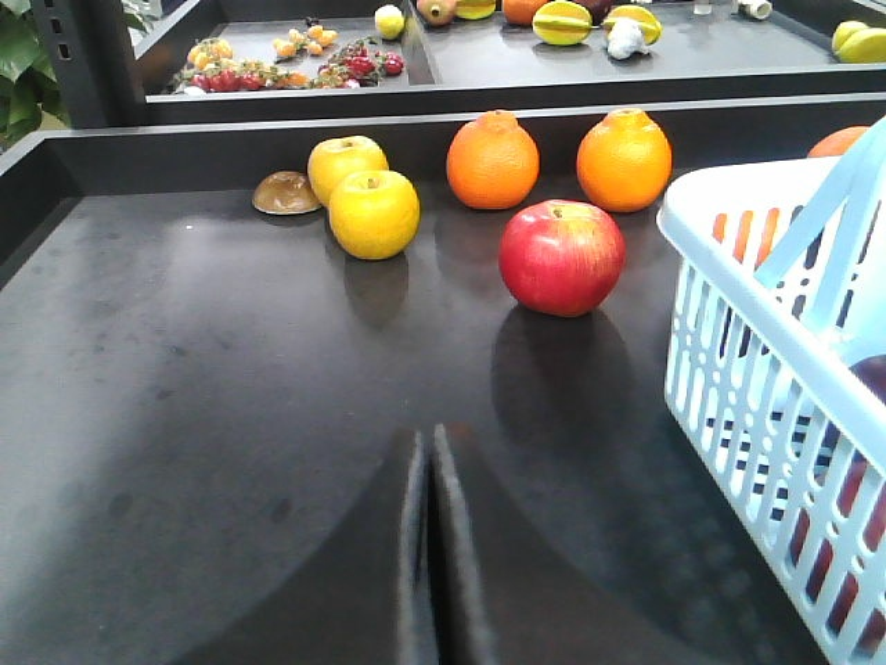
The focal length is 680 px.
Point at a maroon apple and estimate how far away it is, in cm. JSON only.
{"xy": [561, 250], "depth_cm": 48.8}
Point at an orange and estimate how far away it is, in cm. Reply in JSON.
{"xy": [623, 162], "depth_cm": 64.4}
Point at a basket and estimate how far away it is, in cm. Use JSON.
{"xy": [724, 218], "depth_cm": 39.7}
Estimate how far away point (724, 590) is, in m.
0.339
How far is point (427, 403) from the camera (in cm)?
45.9
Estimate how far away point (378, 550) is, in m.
0.079
